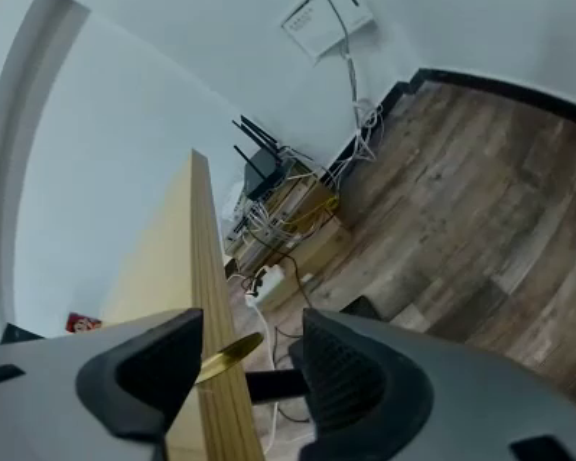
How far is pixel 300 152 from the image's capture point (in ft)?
3.05

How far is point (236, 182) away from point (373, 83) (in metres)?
0.80

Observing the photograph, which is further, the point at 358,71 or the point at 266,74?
the point at 358,71

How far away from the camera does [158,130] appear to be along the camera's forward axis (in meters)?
0.73

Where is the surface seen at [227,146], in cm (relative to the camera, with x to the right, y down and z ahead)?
(-26.3, -36.8, 88.5)

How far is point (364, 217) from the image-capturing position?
879 mm

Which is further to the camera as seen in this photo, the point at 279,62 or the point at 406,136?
the point at 406,136

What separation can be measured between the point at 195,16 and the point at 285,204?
0.77 meters

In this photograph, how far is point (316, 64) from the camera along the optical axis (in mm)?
721

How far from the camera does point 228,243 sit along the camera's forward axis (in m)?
0.97

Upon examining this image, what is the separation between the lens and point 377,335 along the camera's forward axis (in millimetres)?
76

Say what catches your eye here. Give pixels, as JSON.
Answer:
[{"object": "table", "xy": [204, 257]}]

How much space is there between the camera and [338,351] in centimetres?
8.2

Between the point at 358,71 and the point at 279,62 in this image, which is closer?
the point at 279,62

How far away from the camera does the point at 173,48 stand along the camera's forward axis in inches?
20.25

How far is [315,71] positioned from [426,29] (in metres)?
0.50

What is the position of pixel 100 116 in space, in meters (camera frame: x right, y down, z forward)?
(-0.738, -0.439, 0.597)

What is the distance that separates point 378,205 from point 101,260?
1.43 metres
